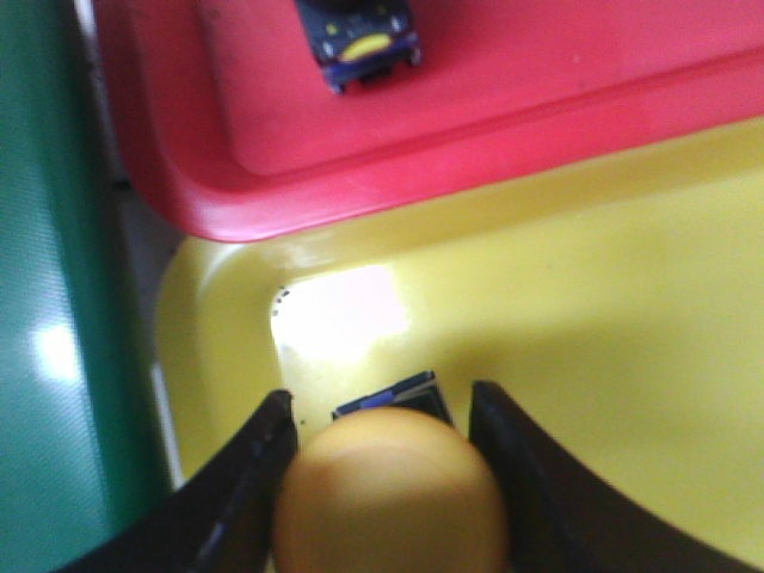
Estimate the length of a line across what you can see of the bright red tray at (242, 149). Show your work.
Physical size ≈ 16.0 cm
Edge pixels: (115, 120), (737, 120)
Apparent size = 737 - 115 = 622 px
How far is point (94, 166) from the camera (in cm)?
13.6
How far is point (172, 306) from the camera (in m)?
0.159
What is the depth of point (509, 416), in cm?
9.7
